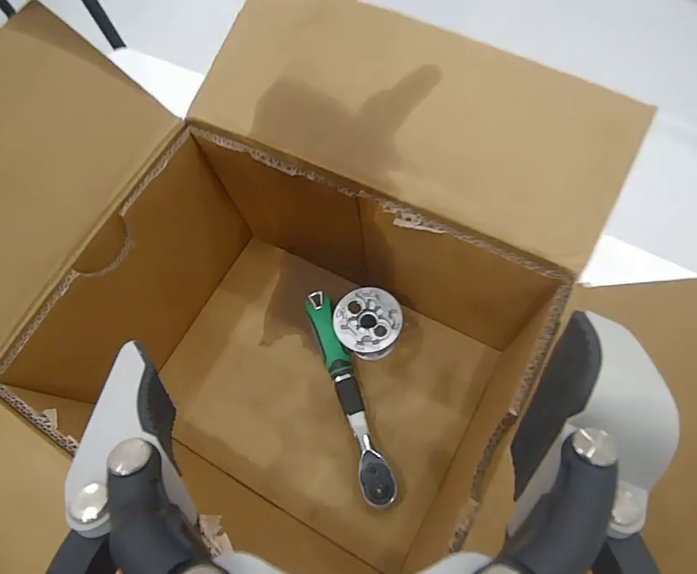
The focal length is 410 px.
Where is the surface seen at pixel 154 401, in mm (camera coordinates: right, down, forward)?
(-46, 28, 98)

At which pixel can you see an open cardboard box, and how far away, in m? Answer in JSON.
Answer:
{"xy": [427, 140], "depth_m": 0.266}

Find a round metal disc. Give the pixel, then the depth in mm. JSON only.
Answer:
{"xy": [369, 320], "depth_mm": 348}

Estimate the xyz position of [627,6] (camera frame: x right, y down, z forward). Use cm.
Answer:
(100.8, -102.0, 138.0)

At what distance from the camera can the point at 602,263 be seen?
397 millimetres

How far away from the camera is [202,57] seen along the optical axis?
4.792 feet

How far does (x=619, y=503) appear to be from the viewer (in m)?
0.073

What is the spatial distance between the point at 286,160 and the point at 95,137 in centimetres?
13.2

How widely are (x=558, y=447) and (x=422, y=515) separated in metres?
0.302

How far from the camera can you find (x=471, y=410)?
35.6 centimetres

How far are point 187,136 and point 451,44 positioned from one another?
0.677 feet

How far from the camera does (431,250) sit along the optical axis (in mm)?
299

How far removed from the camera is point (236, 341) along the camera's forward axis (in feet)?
1.359

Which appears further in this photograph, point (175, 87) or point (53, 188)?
point (175, 87)

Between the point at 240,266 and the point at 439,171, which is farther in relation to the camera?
the point at 240,266

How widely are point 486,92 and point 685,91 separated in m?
1.467

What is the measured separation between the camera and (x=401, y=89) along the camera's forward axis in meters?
0.275

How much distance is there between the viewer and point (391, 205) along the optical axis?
0.274 metres

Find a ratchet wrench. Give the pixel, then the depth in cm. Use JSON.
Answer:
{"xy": [348, 396], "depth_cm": 35.8}

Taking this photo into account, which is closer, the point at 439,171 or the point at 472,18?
the point at 439,171
